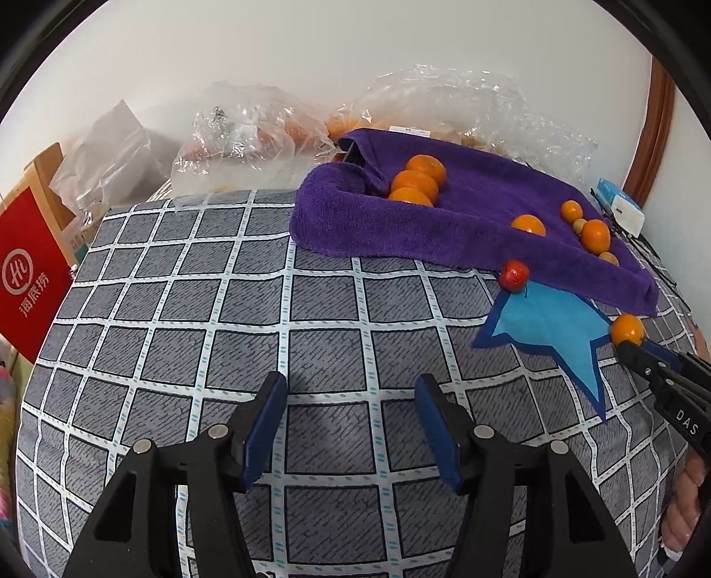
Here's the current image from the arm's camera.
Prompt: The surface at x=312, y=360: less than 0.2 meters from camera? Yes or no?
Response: Yes

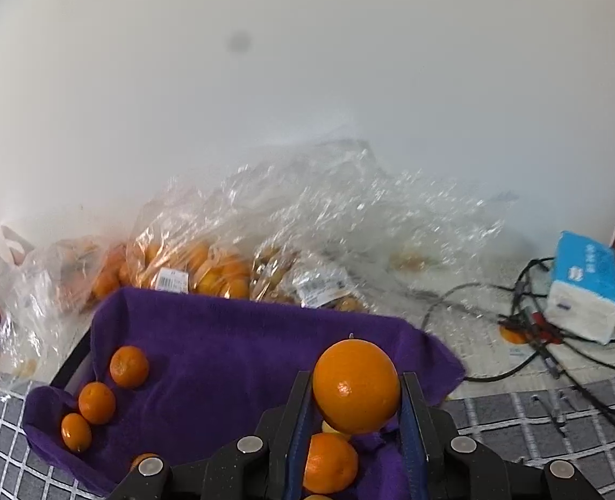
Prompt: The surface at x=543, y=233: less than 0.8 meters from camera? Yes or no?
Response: Yes

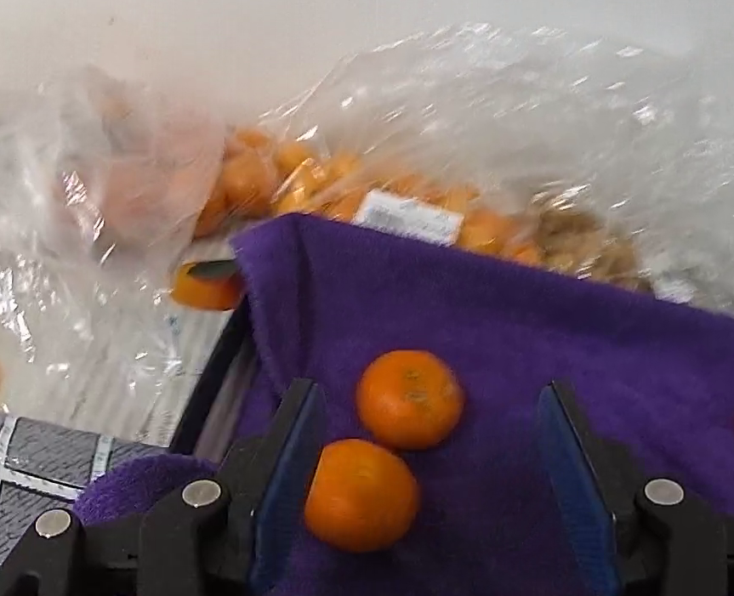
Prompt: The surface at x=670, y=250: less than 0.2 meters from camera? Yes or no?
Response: No

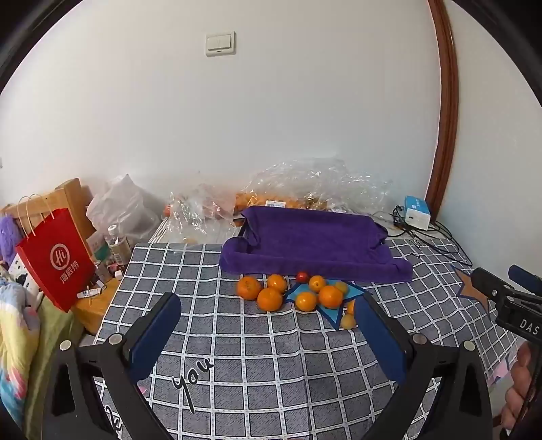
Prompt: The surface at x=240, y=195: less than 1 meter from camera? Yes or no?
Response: Yes

